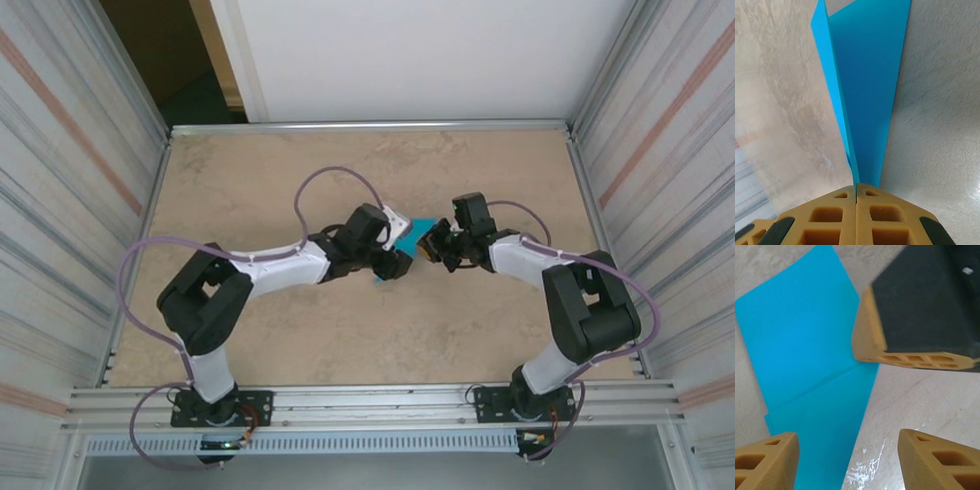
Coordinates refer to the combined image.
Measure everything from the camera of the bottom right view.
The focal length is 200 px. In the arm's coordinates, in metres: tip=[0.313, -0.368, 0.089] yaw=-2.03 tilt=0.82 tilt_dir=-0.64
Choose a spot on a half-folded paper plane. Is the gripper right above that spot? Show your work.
Half-folded paper plane: at (807, 347)
Where the gripper would land: (833, 438)
Gap right in the picture ~ -0.023 m
Gap up in the picture ~ 0.067 m
Picture right, in the arm's axes = (cos(yaw), sin(yaw)) = (cos(-2.03), sin(-2.03)) = (-0.443, -0.896)
Picture up, in the arm's axes = (-sin(yaw), cos(yaw)) = (0.896, -0.443)
Move = gap right * picture right + gap up * picture up = -0.023 * (-0.443, -0.896) + 0.067 * (0.896, -0.443) = (0.070, -0.009) m
New position = tip + move = (0.313, -0.368) + (0.070, -0.009) = (0.383, -0.377) m
Length of the move = sqrt(0.070**2 + (-0.009)**2) = 0.071 m
Lined up (within 0.02 m)? 0.071 >= 0.02, so no
